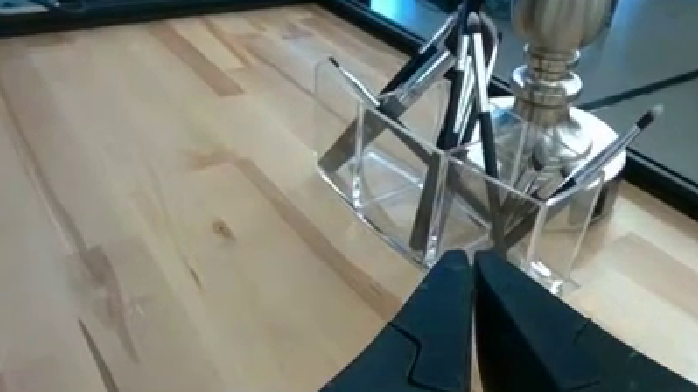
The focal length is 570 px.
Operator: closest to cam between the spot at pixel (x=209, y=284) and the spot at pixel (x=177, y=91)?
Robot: The spot at pixel (x=209, y=284), it seems.
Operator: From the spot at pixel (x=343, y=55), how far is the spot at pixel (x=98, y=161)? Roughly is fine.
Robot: I'd say 273mm.
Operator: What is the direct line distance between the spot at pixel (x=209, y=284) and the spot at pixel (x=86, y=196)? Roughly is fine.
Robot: 116mm or so.
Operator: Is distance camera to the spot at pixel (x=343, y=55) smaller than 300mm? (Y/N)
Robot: N
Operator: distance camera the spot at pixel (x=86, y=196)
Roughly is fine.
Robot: Roughly 377mm.
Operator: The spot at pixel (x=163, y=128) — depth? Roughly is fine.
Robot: Roughly 451mm from the viewpoint.
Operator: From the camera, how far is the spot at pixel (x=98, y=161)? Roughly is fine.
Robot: About 409mm from the camera.
